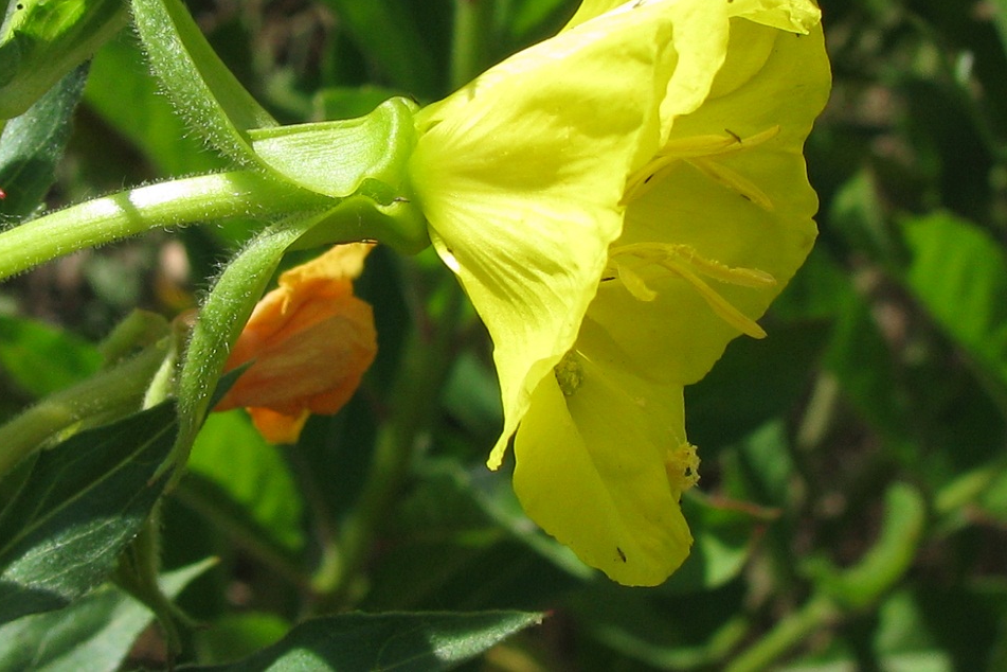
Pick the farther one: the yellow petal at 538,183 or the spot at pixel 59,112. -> the spot at pixel 59,112
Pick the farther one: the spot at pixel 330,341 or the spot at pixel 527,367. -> the spot at pixel 330,341
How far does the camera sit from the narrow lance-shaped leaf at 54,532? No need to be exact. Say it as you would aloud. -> six inches
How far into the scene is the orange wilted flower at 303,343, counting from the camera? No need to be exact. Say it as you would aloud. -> six inches
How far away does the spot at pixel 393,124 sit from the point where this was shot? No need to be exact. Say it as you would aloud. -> six inches
